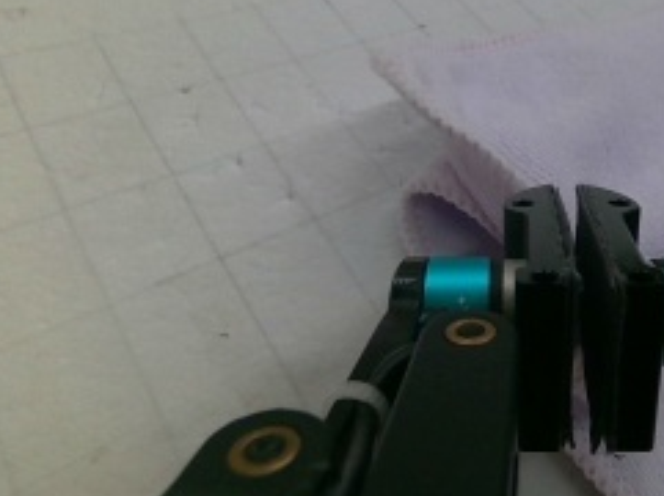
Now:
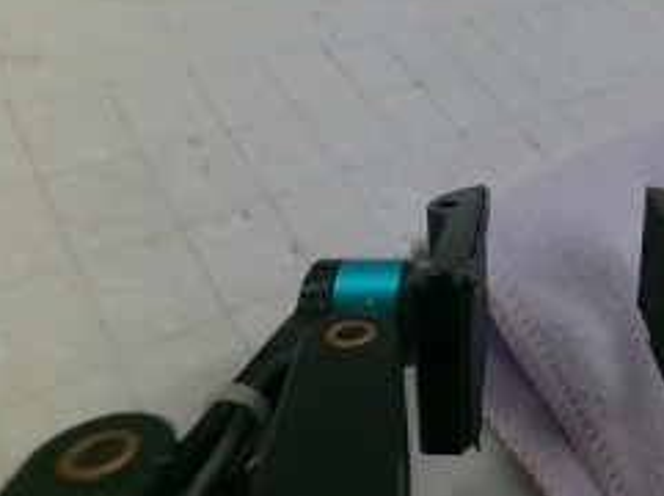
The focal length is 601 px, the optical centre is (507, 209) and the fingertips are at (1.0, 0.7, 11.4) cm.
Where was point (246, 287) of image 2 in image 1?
[241, 233]
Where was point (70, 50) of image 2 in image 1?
[58, 3]
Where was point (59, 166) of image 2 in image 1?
[47, 117]
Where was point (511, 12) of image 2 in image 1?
out of view
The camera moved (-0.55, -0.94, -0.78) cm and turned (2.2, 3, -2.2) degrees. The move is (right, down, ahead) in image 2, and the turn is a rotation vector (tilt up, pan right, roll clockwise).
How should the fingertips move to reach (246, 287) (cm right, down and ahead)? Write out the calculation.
Match in image 1: (241, 233)
Lens distortion: small
Corrected for the turn = (241, 233) rotated by (-2.2, -3, 2.2) degrees = (201, 246)
Parallax in x = 201 − 246 = -45 px
Pixels from centre = 201 − 507 = -306 px
Depth = (focal length × move right − pixels from centre × move ahead) ÷ parallax = (601 × (-0.55) − (-306) × (-0.78)) ÷ (-45) = (-330.55 − 238.68) ÷ (-45) = -569.23 ÷ (-45) = 12.6 cm
Right of the camera = (x − centre x) × depth ÷ focal length = (246 − 507) × 12.6 ÷ 601 = -5.5 cm
Down from the camera = (y − centre y) × depth ÷ focal length = (287 − 209) × 12.6 ÷ 601 = 1.6 cm
From the fingertips = (right, down, depth) − fingertips = (-5.5, 1.6, 12.6) − (1.0, 0.7, 11.4) = (-6.5, 0.9, 1.2) cm
Is that point where the fingertips would close? no
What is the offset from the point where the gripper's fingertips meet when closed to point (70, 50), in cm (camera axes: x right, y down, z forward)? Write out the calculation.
Match in image 1: (58, 3)
Lens distortion: small
Corrected for the turn = (58, 3) rotated by (-2.2, -3, 2.2) degrees = (22, 2)
Parallax in x = 22 − 70 = -48 px
Pixels from centre = 22 − 507 = -485 px
Depth = (focal length × move right − pixels from centre × move ahead) ÷ parallax = (601 × (-0.55) − (-485) × (-0.78)) ÷ (-48) = (-330.55 − 378.3) ÷ (-48) = -708.85 ÷ (-48) = 14.8 cm
Right of the camera ≈ -10.9 cm
Down from the camera ≈ -4.0 cm
From the fingertips = (right, down, depth) − fingertips = (-10.9, -4.0, 14.8) − (1.0, 0.7, 11.4) = (-11.9, -4.7, 3.4) cm
Is that point where the fingertips would close? no
